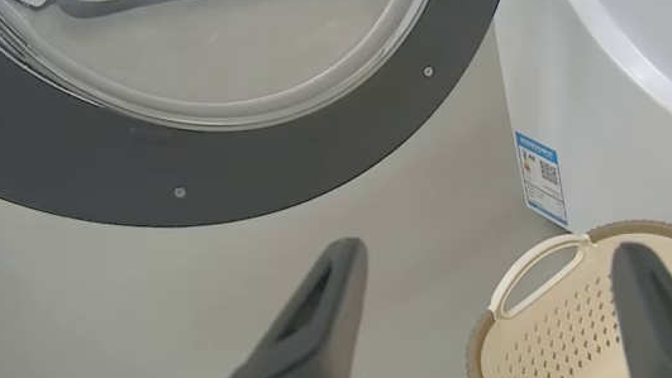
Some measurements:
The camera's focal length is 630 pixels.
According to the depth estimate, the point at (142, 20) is 402 mm from the camera.
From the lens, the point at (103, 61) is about 407 mm away.
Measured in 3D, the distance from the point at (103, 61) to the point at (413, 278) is 408 mm.
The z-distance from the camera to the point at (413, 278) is 696 mm.
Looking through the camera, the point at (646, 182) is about 499 mm away.
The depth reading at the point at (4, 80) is 397 mm.
